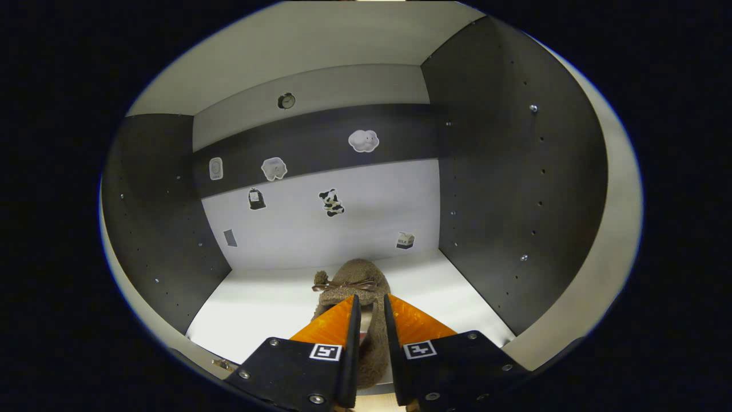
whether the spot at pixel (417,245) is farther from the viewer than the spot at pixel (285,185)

Yes

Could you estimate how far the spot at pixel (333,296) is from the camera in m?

Approximately 0.174 metres

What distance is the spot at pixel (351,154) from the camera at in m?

Approximately 0.296 metres

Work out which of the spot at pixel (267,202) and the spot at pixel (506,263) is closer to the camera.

The spot at pixel (506,263)

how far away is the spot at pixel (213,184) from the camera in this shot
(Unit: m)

Approximately 0.280 metres

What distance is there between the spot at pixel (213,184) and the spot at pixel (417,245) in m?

Approximately 0.465 metres

